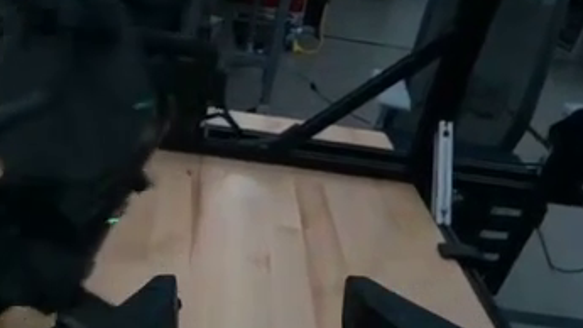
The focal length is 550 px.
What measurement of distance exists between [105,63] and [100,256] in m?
0.40

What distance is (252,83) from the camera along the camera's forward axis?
3.62 meters

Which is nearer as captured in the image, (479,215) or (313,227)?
(313,227)

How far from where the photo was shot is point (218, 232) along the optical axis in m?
0.66

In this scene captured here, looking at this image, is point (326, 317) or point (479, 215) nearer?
point (326, 317)

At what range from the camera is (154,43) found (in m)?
0.26

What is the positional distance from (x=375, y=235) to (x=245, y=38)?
3132mm

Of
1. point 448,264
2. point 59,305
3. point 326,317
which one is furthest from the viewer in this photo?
point 448,264

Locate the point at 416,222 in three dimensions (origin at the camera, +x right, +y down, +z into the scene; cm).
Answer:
(17.2, 8.3, 78.9)

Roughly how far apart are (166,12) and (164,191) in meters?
0.47

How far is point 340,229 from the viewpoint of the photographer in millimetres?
727

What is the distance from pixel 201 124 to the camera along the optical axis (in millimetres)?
827

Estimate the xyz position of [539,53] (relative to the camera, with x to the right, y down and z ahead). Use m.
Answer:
(0.885, -0.393, 2.131)

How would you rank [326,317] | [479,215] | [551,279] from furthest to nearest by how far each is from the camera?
[551,279], [479,215], [326,317]

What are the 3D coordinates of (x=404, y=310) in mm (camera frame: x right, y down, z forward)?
(18, 24, 91)

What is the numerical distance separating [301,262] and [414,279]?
0.449 feet

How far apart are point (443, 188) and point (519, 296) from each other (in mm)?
1790

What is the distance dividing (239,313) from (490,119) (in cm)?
186.1

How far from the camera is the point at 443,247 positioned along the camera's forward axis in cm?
73.4

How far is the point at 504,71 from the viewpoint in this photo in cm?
213.7

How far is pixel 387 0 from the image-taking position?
5920mm

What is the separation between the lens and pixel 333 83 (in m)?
3.82

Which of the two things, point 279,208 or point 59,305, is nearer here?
point 59,305
